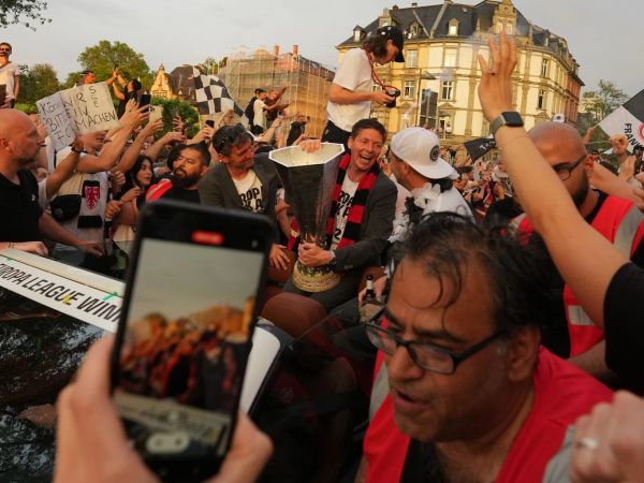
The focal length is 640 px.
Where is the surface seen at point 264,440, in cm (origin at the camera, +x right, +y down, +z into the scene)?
(-7, 25, 79)

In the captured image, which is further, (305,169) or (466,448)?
(305,169)

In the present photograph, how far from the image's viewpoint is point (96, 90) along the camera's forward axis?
5593 millimetres

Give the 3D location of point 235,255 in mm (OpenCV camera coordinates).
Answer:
(-103, 17, 754)

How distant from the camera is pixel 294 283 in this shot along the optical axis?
4.00 meters

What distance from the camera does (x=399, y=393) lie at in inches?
64.4

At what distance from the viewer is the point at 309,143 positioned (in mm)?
3823

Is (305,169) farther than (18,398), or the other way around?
(305,169)

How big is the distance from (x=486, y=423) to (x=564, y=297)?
973mm

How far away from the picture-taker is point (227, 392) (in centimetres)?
76

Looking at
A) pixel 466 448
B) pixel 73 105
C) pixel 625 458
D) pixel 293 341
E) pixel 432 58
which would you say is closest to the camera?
pixel 625 458

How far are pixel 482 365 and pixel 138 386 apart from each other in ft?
3.62

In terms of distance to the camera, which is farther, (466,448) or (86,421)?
(466,448)

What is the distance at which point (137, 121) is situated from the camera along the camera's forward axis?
5.57 m

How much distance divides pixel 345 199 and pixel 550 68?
263ft

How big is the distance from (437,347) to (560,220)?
0.46m

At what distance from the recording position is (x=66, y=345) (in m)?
2.00

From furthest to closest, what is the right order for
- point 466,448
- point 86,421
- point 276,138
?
point 276,138
point 466,448
point 86,421

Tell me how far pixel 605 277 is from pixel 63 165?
14.8ft

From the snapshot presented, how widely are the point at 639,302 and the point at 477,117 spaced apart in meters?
75.4

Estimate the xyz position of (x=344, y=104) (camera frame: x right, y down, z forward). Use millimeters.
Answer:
(184, -1176, 5519)

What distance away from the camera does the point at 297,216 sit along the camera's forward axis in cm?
368

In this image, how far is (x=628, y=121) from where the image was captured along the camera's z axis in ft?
29.4
